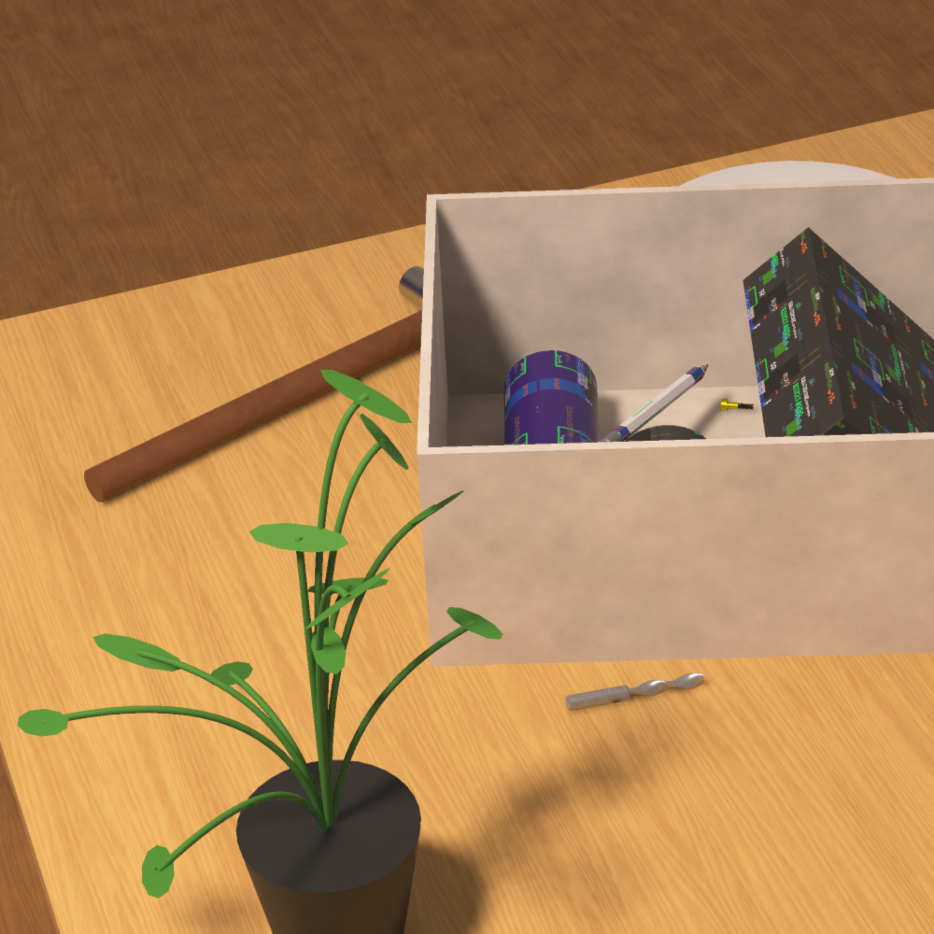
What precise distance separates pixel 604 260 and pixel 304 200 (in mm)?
1713

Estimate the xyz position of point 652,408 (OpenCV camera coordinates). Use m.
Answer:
(0.127, -0.040, 1.742)

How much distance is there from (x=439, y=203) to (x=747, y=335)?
0.25 m

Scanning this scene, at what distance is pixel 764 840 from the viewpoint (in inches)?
59.00

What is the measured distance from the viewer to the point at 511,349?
1.84 m

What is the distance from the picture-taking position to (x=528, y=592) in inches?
62.81

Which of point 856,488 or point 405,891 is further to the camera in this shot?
point 856,488

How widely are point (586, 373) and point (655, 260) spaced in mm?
94

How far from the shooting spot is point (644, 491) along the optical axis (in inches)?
60.88

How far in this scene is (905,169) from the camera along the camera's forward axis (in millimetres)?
2096

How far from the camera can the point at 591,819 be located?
1518 millimetres

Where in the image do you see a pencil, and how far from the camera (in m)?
(657, 404), 1.747 m

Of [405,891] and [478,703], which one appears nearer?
[405,891]

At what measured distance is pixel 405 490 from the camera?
1781mm

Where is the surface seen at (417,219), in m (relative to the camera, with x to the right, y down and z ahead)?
(-0.066, -0.330, 3.409)

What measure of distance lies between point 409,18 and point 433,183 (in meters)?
0.49

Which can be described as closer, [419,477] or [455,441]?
[419,477]

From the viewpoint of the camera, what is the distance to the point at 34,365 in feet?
6.31
